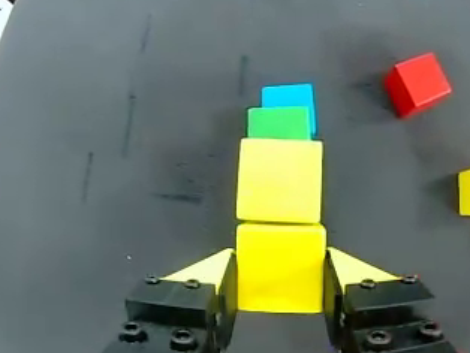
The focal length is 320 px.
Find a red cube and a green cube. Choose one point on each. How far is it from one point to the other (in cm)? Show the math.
Red cube: pixel (416, 83), depth ≈ 18.3 cm
Green cube: pixel (270, 123), depth ≈ 14.9 cm
Gap in the image plane ≈ 9.4 cm
Depth gap = 18.3 - 14.9 = 3.4 cm
Straight-line distance = √(gap in the image plane² + depth gap²) = √(9.4² + 3.4²) = 10.0 cm
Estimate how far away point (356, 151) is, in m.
0.204
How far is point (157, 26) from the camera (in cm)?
23.4
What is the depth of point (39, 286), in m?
0.186
